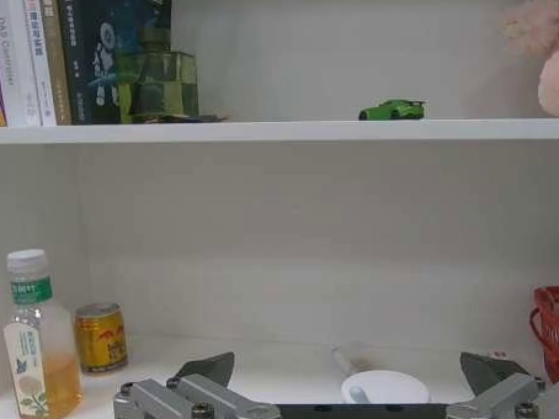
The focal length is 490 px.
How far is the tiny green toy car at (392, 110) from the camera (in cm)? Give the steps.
True size ≈ 7.3 cm
Opposite edges: (362, 110), (424, 110)
Size in the image = 424 - 362 = 62 px
Distance = focal length · true size / size in the image = 490 · 7.3 / 62 = 57.7 cm
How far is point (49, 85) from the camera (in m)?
0.562
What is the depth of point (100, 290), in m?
0.830
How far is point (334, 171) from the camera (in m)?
0.723
